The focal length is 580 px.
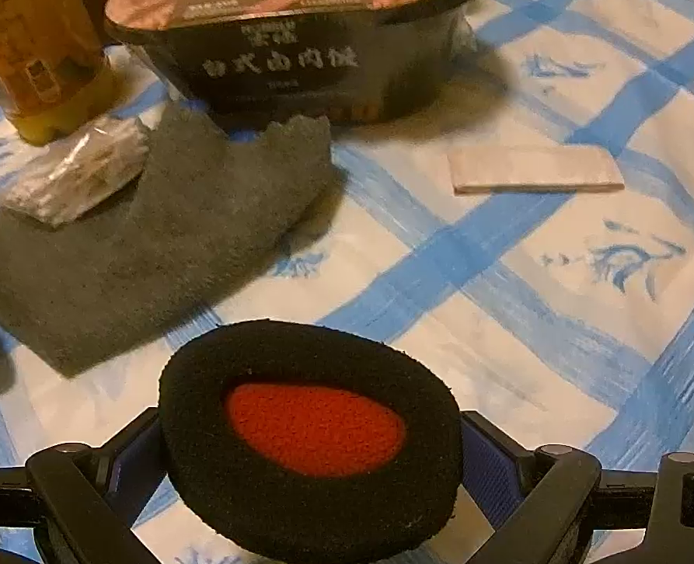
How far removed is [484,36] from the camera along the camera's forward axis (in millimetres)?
367

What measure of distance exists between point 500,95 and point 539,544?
30.0cm

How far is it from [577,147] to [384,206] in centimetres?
11.2

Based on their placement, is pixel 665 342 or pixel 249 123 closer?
pixel 665 342

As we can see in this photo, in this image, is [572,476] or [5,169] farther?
[5,169]

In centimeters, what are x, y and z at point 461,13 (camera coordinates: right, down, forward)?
(6.0, -13.8, 27.3)

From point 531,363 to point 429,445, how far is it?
9.6cm

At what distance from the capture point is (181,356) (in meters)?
0.16

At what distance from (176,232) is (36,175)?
9.4 centimetres

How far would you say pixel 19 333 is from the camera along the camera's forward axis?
9.56 inches

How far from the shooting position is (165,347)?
244 mm

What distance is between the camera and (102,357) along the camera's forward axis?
24.2 centimetres

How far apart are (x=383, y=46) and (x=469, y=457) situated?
20.7 centimetres

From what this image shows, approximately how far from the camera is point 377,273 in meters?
0.26

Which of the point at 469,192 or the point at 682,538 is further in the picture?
the point at 469,192

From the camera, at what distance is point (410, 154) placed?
300 mm

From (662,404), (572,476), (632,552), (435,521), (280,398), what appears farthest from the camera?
(662,404)

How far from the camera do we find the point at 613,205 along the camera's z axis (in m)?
0.27

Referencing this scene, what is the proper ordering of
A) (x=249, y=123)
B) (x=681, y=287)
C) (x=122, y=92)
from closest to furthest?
(x=681, y=287), (x=249, y=123), (x=122, y=92)

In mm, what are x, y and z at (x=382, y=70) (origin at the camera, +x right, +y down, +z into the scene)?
(19, -108, 284)

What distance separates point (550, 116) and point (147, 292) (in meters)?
0.24

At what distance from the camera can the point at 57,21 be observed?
1.016 ft

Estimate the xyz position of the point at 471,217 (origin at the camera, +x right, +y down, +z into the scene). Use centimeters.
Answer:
(5.9, -3.0, 27.1)
